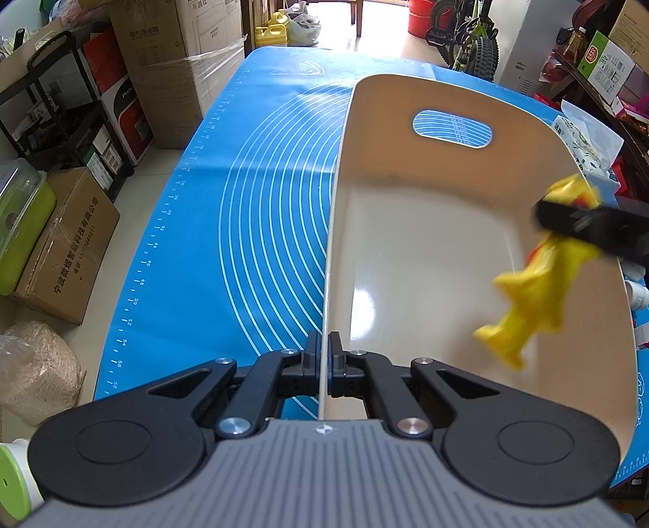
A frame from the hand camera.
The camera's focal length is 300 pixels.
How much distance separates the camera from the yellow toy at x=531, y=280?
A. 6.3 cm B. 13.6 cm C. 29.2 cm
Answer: B
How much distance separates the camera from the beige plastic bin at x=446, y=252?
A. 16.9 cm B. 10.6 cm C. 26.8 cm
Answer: C
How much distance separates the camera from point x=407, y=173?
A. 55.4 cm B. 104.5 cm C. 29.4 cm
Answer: C
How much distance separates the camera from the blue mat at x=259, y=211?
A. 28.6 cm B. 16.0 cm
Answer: A
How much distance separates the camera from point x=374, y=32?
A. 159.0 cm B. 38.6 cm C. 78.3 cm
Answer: A
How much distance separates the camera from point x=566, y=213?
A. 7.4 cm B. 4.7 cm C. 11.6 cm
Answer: C
